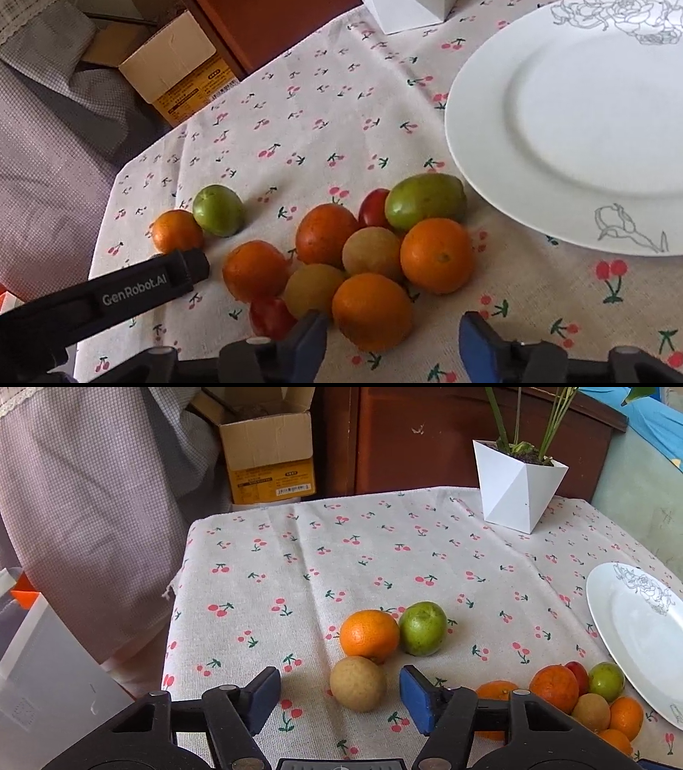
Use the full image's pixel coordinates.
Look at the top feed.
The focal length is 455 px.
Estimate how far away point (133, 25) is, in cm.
65.2
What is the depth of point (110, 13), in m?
0.65
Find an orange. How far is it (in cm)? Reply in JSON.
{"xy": [372, 310], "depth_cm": 16.1}
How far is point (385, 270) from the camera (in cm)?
18.3
